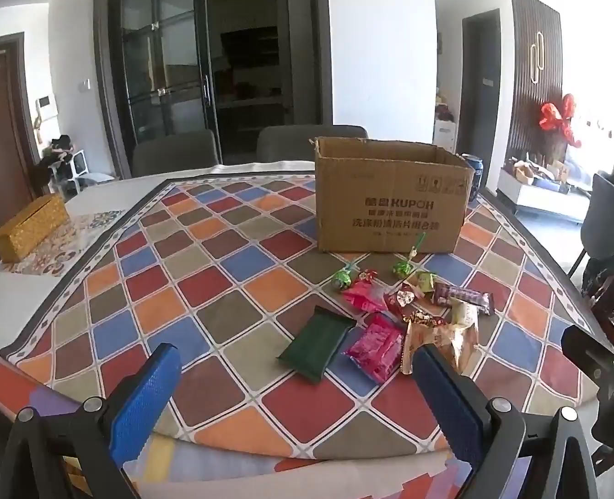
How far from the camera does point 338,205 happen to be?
0.388 m

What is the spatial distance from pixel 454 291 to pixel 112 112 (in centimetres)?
220.0

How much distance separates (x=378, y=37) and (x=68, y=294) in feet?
5.523

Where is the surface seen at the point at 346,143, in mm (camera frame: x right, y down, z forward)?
(70, -189, 474)

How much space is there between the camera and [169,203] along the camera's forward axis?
64.7 centimetres

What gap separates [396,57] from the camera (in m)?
1.231

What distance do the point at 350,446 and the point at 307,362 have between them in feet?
0.320

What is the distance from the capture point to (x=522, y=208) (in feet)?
6.466

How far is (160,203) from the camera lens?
658 mm

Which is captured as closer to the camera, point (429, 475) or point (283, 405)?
point (429, 475)

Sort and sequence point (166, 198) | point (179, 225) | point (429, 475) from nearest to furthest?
point (429, 475), point (179, 225), point (166, 198)

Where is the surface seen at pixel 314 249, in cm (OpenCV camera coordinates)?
(1.2, 0.0, 45.2)

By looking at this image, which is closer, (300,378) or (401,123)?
(300,378)

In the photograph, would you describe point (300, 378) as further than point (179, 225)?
No

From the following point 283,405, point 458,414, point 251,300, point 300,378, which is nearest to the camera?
point 458,414

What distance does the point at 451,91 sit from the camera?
3.028m

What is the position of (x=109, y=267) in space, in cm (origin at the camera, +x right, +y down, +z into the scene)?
(-36.8, 2.8, 43.0)

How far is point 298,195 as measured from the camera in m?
0.637

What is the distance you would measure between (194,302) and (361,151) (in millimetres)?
374

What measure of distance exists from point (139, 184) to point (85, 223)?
0.894ft

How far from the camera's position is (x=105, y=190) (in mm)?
841

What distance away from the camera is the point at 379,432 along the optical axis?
205 mm

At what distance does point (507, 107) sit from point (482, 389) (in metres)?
2.848
